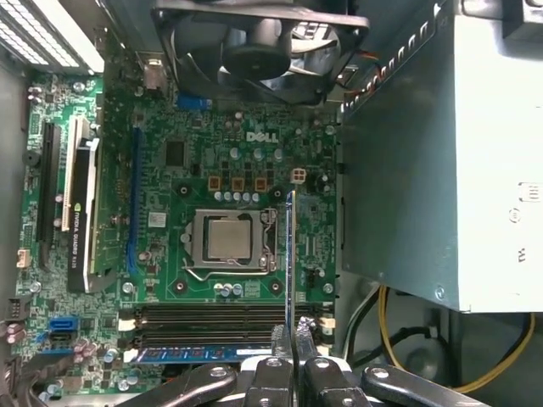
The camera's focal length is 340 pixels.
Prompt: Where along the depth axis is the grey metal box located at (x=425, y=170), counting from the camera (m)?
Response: 0.167

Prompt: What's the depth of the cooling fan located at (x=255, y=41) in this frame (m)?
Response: 0.163

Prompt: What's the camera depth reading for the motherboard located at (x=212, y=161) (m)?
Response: 0.272

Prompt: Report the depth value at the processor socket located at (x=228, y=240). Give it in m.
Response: 0.263

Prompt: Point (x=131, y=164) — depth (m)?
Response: 0.246

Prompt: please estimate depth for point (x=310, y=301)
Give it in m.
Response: 0.273

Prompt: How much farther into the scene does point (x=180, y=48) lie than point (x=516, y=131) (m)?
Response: 0.031

